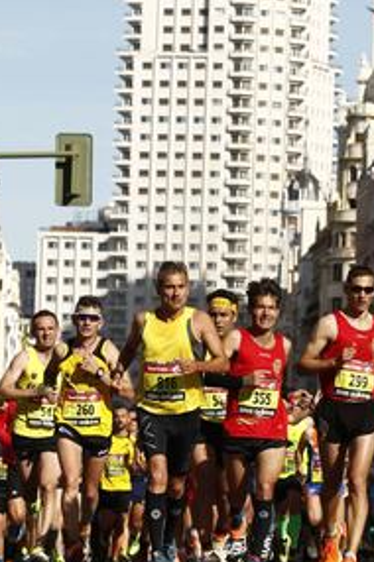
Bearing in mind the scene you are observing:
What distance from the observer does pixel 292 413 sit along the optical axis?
27.1 metres

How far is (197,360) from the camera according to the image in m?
19.2

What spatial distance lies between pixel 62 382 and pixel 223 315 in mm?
1543

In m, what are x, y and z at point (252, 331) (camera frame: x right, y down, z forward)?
(0.43, 0.33, 20.08)

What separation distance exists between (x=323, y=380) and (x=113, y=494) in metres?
6.02

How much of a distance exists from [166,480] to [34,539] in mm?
2507

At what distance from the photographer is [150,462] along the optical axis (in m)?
19.1

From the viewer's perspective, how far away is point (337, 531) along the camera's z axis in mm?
20703

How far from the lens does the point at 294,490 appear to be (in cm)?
2958

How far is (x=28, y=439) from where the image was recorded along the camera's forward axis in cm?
2182

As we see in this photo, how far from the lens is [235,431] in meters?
19.8

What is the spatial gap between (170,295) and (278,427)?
1478mm

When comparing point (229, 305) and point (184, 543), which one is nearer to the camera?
point (229, 305)

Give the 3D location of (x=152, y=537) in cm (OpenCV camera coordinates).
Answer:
(-21, 158, 1894)

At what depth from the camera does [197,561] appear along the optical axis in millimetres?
21868

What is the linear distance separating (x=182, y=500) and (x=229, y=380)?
3.07 ft

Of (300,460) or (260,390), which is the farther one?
(300,460)

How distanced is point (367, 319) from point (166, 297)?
1.49 metres

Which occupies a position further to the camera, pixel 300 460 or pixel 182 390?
pixel 300 460

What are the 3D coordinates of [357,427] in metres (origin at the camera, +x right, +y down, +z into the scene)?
(1.08, 0.93, 19.54)

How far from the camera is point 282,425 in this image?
19.8 metres
